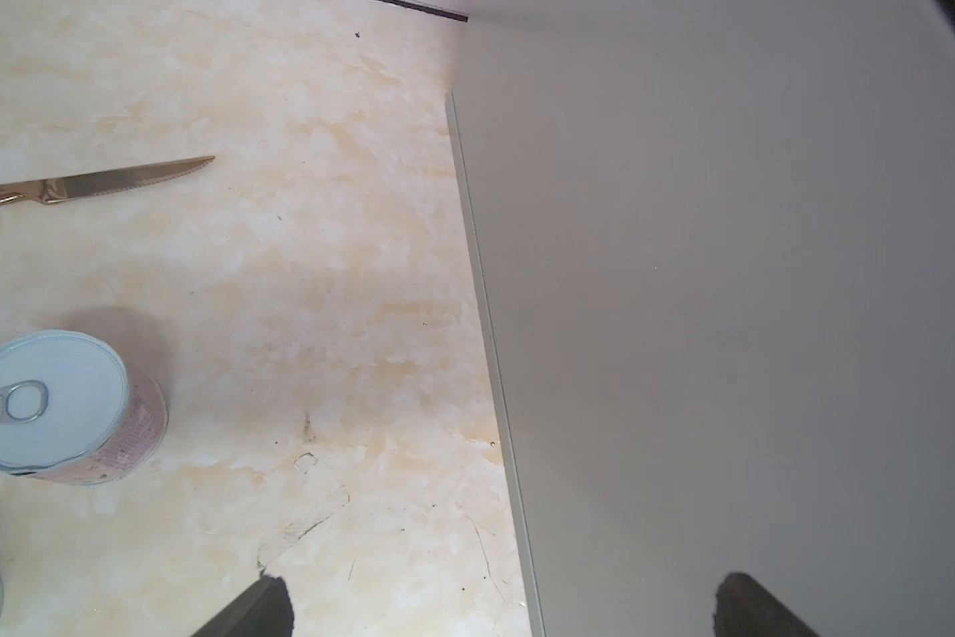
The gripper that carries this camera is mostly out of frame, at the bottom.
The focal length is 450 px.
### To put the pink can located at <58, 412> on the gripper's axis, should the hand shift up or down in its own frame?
It's down in the gripper's frame.

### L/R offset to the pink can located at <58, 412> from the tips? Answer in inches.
Approximately 9 inches to the left.

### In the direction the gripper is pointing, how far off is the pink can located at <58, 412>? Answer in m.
About 0.14 meters, forward only.

